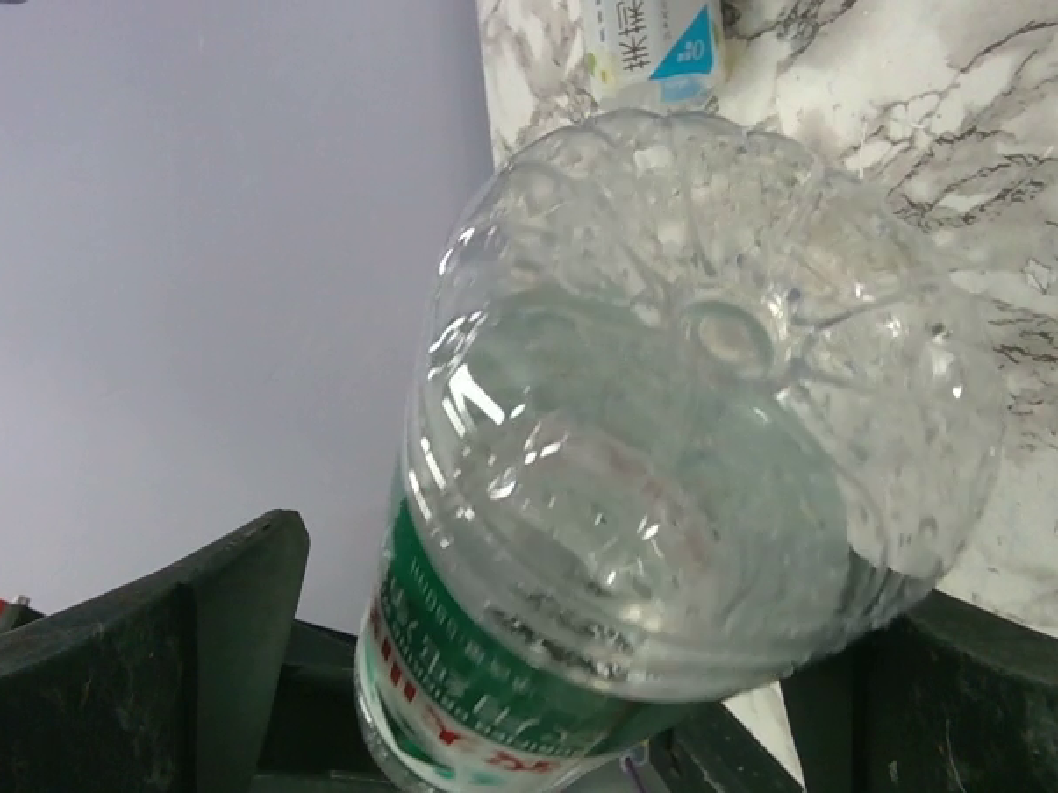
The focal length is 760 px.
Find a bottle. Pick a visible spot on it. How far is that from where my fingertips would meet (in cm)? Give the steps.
Where the fingertips would meet: pixel (523, 520), depth: about 14.9 cm
Bottle: pixel (653, 39), depth: about 32.8 cm
Forward = object depth - fingertip depth = 32.8 - 14.9 = 17.9 cm
Right of the fingertips: about 4.8 cm
Down from the fingertips: about -18.6 cm
Distance = sqrt(forward^2 + right^2 + down^2) = sqrt(17.9^2 + 4.8^2 + (-18.6)^2) = 26.3 cm
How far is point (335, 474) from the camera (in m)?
0.817
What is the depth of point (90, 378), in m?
0.725
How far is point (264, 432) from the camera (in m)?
0.786
